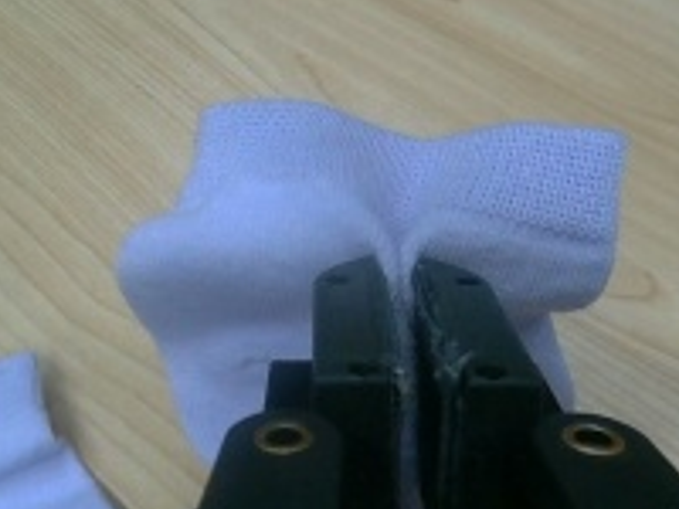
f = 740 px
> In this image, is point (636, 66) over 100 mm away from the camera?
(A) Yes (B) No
(A)
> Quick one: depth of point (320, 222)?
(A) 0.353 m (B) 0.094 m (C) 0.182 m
(B)
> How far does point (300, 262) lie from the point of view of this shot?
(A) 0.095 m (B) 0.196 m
(A)
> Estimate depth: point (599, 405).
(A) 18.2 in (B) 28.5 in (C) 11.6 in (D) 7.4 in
(D)
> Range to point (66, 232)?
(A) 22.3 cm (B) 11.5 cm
(A)
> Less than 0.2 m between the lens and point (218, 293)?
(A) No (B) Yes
(B)
